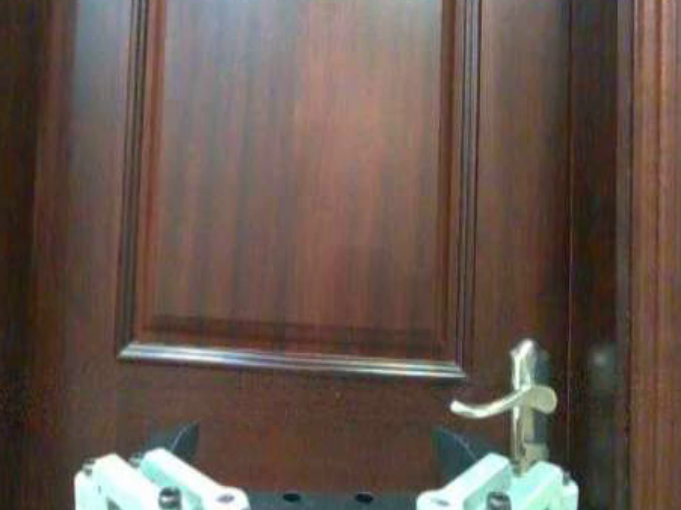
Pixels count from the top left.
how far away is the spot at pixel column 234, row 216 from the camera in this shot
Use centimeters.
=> 62.1
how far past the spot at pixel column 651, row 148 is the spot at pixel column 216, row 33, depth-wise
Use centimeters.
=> 11.1
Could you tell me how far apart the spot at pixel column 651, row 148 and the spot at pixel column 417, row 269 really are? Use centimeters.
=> 25.5
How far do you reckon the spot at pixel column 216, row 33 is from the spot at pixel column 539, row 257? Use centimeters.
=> 46.2
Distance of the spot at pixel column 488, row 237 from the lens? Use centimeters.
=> 62.8
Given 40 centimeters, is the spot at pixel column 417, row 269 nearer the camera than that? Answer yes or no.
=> no
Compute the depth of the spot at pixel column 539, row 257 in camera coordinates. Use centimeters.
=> 62.7
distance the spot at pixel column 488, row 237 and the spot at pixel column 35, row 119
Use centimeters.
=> 58.5
